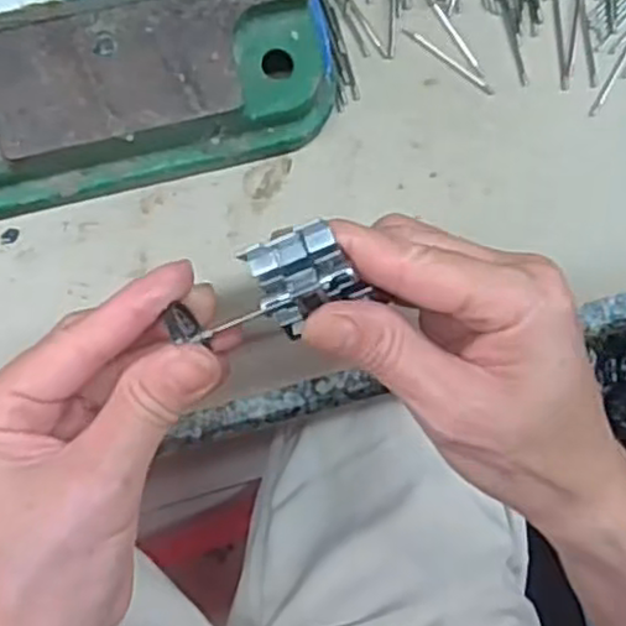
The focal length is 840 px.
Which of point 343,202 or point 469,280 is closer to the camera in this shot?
point 469,280

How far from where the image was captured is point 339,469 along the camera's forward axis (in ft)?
1.763

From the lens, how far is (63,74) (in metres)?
0.281

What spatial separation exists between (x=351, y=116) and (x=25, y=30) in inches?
5.05

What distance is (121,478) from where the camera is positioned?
9.36 inches

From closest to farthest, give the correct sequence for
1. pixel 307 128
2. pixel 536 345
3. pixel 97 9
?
pixel 536 345 → pixel 97 9 → pixel 307 128

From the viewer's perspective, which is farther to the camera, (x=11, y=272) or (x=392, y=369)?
(x=11, y=272)

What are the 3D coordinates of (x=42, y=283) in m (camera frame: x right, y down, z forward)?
(-0.102, -0.011, 0.312)

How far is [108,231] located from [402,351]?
0.428ft

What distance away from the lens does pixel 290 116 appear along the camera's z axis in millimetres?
315

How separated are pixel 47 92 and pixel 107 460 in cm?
12.8

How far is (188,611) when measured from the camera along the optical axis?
51.3cm

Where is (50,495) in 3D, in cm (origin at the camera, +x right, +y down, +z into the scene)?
(-7.5, 5.2, 23.5)

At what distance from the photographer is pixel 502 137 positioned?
0.350 metres

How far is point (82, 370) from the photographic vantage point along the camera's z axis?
0.251m

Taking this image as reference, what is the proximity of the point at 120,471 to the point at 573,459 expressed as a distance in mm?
135

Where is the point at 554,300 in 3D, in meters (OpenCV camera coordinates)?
(0.070, -0.004, 0.248)

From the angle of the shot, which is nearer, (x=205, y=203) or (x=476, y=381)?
(x=476, y=381)

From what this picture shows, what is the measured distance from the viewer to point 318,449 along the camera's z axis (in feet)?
1.811

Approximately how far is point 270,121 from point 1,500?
163mm

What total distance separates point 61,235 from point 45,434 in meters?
0.095

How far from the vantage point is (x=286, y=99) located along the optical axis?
310 mm

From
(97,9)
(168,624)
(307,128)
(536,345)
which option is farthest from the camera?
(168,624)
